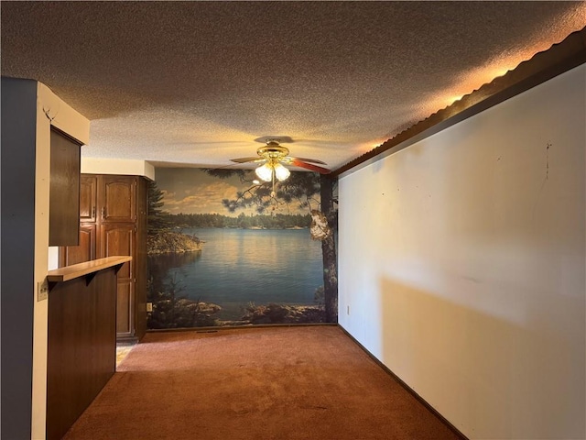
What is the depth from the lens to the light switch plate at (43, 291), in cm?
209.6
